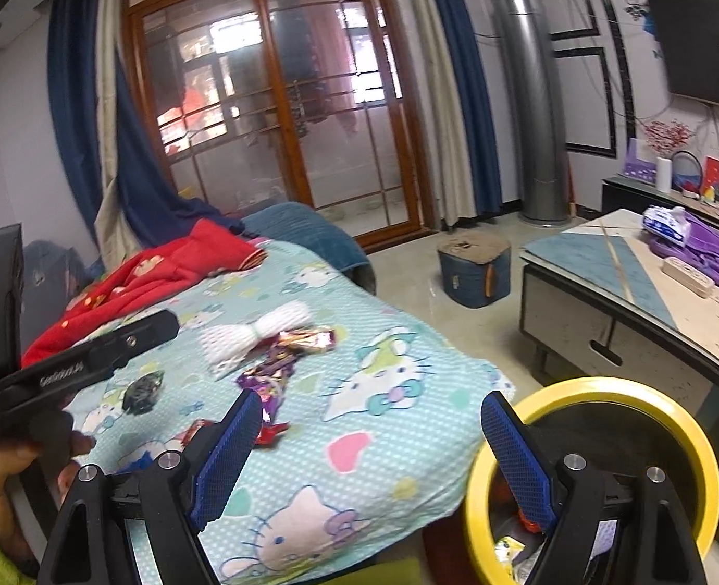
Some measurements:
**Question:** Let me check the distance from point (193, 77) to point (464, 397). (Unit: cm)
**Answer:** 216 cm

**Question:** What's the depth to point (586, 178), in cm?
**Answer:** 183 cm

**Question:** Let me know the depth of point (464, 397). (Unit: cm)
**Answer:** 25 cm

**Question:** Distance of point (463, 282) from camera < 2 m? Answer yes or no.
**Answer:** yes

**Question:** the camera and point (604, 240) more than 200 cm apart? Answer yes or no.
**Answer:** no

